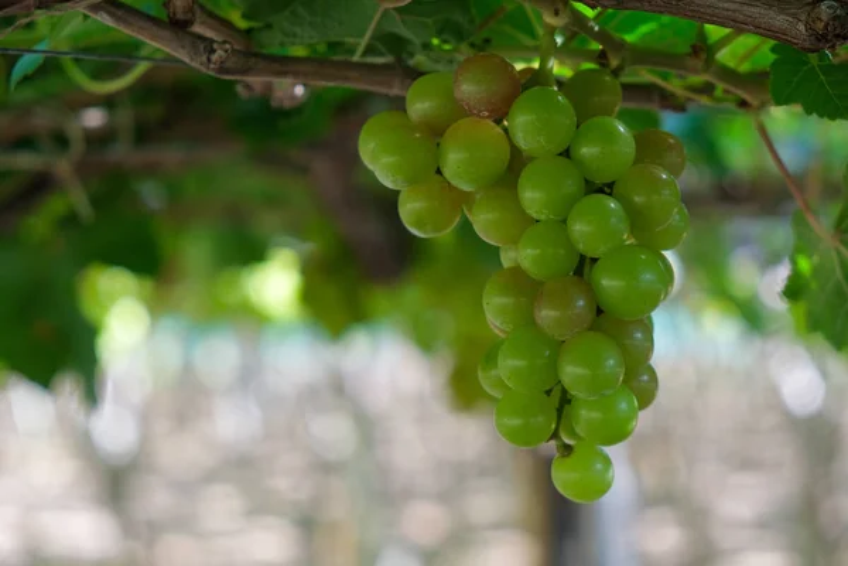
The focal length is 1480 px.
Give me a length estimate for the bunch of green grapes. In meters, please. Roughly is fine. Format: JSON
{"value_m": 0.14}
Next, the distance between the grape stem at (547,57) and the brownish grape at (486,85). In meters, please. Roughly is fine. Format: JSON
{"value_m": 0.03}
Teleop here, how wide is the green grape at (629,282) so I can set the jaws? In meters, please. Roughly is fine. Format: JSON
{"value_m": 0.02}
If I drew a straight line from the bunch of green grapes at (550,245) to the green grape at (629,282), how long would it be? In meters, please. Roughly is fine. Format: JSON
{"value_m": 0.03}
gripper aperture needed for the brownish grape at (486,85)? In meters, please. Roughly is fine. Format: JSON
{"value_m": 0.02}
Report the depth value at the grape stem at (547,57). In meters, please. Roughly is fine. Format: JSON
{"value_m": 0.47}
